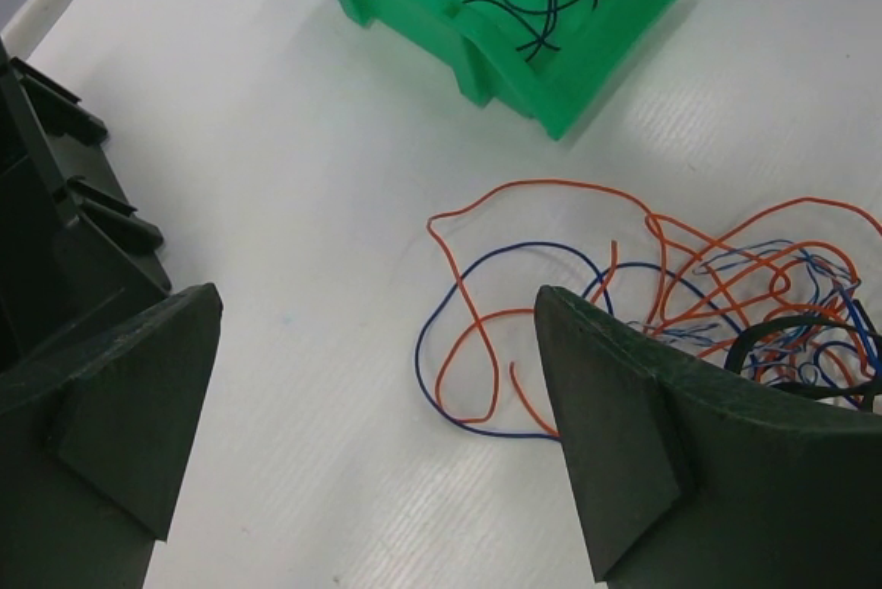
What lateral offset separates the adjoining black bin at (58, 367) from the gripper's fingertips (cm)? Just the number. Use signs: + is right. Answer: -4.8
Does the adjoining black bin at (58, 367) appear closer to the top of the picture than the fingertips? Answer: no
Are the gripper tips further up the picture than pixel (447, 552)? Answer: yes
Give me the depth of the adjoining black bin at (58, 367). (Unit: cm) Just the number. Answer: 9.3
